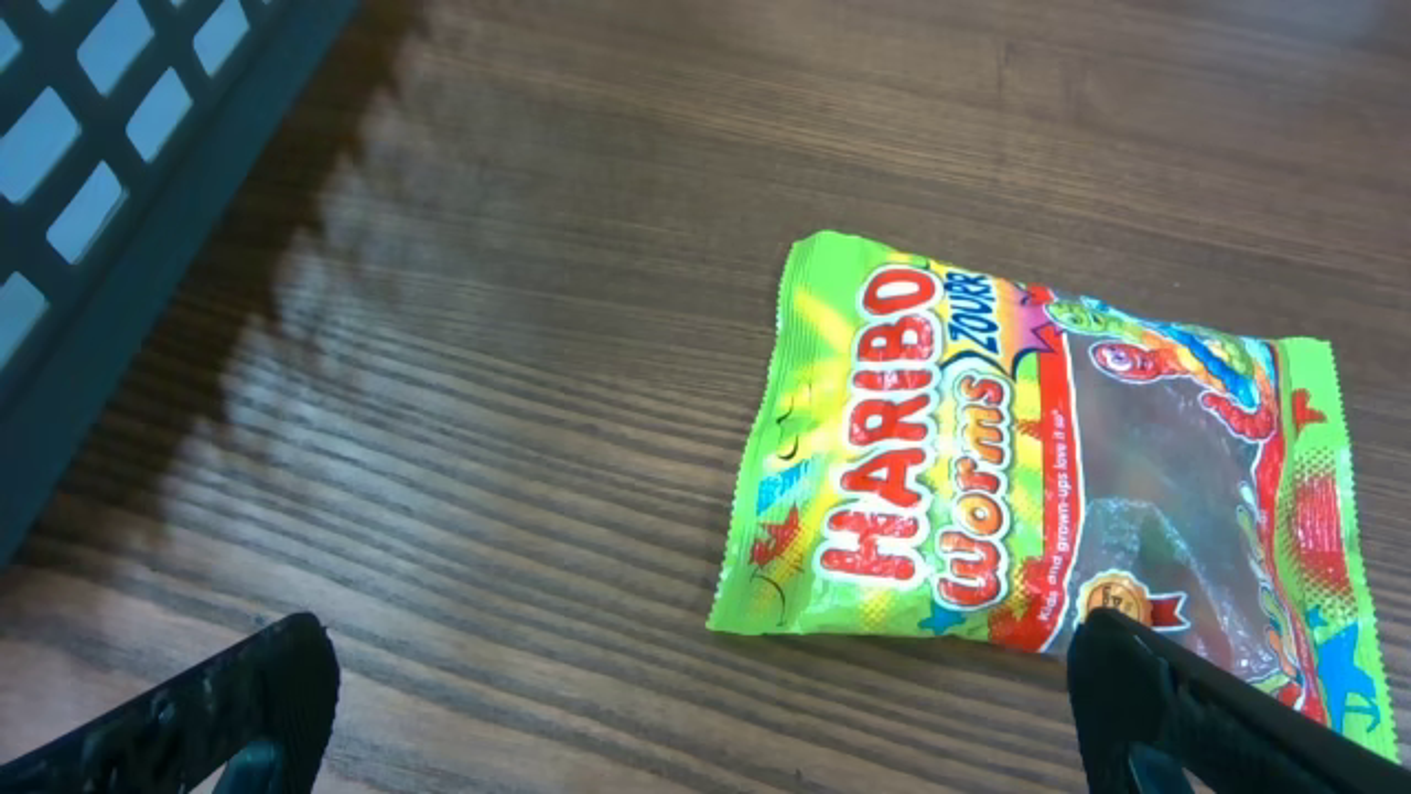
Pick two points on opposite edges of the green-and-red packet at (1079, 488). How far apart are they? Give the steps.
Real size ≈ 17.7 cm
Edges: (755, 427), (1357, 541)
Size in the image = √((1357 - 755)² + (541 - 427)²) = 613 px
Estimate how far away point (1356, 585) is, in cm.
19.8
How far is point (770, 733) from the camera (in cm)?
18.5
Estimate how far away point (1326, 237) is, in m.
0.287
